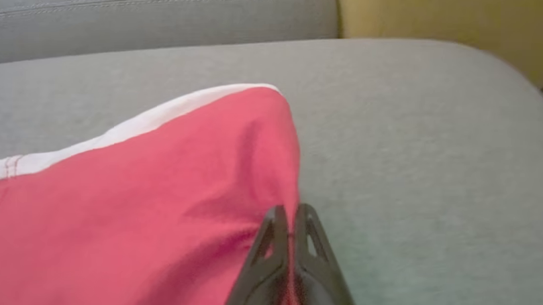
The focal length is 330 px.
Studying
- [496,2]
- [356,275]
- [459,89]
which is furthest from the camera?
[496,2]

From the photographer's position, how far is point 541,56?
419mm

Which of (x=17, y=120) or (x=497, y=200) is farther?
(x=17, y=120)

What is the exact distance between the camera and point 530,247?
0.188 m

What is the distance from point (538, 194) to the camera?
215 millimetres

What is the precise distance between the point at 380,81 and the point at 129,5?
0.327m

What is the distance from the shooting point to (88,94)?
10.75 inches

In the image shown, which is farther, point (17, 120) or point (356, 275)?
point (17, 120)

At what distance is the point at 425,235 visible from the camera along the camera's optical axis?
7.44 inches

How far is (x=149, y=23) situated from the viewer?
43.7 centimetres

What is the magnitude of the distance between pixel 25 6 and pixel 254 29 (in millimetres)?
286

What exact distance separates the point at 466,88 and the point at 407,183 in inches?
5.38

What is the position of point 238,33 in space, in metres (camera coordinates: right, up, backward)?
(-0.042, 0.152, -0.449)

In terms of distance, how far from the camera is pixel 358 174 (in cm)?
21.7

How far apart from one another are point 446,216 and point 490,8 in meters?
0.292

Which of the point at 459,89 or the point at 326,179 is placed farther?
the point at 459,89

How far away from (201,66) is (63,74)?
118mm

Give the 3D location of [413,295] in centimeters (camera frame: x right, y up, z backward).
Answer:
(7.6, -7.7, -16.6)

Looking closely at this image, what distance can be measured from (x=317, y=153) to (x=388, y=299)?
0.104 meters

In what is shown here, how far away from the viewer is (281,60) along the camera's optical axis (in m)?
0.302

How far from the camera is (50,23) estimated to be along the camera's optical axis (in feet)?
1.420

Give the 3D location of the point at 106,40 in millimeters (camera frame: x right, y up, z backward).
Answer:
(-208, 140, -441)

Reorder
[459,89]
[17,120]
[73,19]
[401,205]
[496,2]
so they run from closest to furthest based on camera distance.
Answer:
[401,205] → [17,120] → [459,89] → [496,2] → [73,19]
